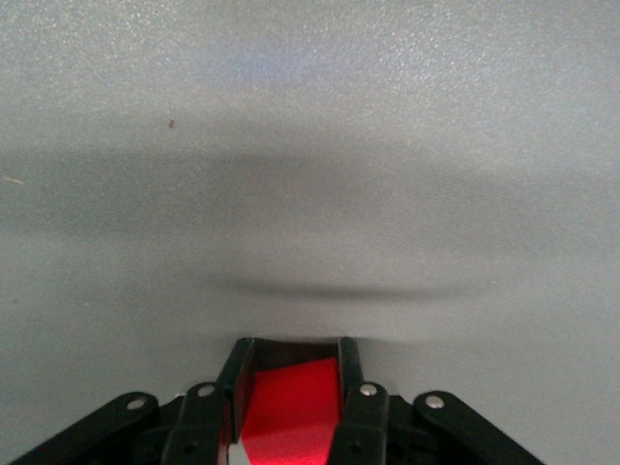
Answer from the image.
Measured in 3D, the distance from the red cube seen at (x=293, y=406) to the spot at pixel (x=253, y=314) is 38 mm.
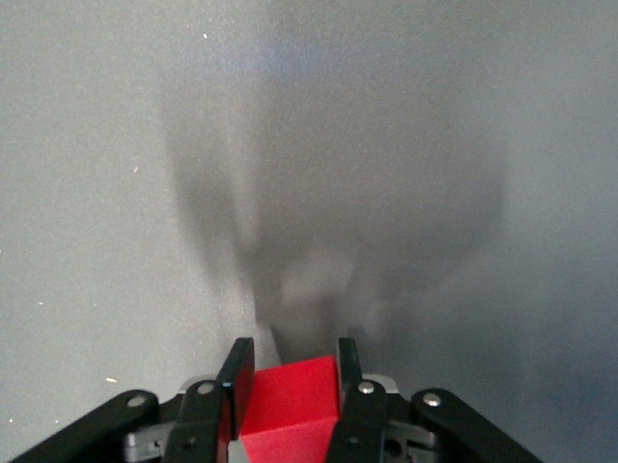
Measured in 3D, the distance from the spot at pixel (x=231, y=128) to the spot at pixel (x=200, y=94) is 18 mm.
